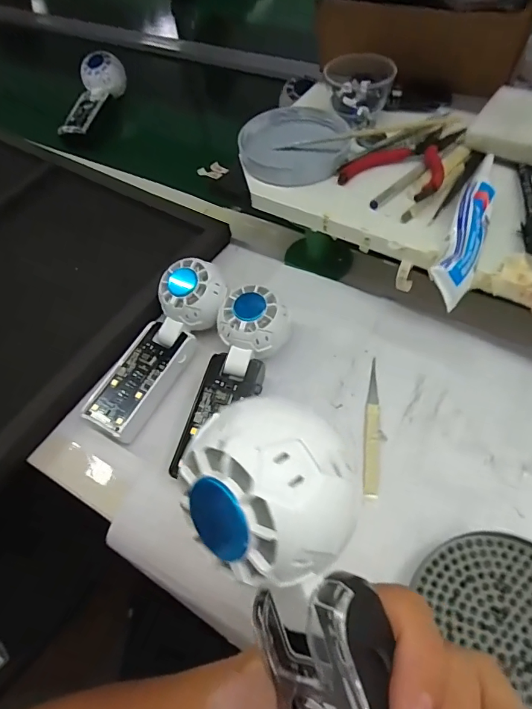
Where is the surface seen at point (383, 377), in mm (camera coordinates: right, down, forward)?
(100, 19, 372)

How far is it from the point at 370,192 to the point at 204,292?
16.5 cm

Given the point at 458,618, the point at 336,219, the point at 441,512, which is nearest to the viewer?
the point at 458,618

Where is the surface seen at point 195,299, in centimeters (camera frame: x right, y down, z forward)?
(-6.1, -4.7, 38.0)

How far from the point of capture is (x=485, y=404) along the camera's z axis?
0.349 metres

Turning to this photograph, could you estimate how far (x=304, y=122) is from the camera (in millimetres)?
438

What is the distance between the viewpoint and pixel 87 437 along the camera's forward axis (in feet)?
1.222

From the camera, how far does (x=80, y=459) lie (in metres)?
0.369

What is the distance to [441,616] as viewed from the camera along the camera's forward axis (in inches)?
10.78

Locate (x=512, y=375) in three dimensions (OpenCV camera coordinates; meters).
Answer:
(0.203, 0.017, 0.360)

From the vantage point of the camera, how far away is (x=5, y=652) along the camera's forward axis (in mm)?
594

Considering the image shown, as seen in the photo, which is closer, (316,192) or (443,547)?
(443,547)

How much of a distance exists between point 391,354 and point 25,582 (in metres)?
0.616

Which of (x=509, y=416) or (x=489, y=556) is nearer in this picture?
(x=489, y=556)

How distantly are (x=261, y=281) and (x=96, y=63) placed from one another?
0.516 meters

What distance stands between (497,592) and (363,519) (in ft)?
0.298

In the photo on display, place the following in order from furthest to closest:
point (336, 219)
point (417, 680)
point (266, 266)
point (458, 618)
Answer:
point (266, 266)
point (336, 219)
point (458, 618)
point (417, 680)

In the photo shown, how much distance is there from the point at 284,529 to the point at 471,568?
223mm

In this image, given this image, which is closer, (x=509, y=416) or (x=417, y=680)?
(x=417, y=680)

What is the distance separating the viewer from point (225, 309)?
0.364 metres

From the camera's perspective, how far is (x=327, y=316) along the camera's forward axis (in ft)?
1.353

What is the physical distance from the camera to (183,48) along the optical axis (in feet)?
3.937

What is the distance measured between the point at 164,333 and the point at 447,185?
0.887 ft
